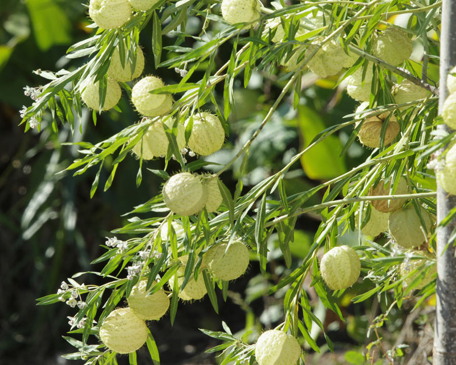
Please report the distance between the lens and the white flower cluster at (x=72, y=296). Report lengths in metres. I'd say 1.205 metres.
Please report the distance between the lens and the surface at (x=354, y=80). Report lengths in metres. I'd say 1.319 metres.
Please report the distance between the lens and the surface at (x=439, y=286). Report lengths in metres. I'd say 1.116 metres.
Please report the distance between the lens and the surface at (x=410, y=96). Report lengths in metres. I'd say 1.292 metres.
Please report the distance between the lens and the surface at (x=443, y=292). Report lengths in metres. I'd say 1.116 metres.
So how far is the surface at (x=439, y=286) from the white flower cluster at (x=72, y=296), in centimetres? Approximately 52.0 centimetres.
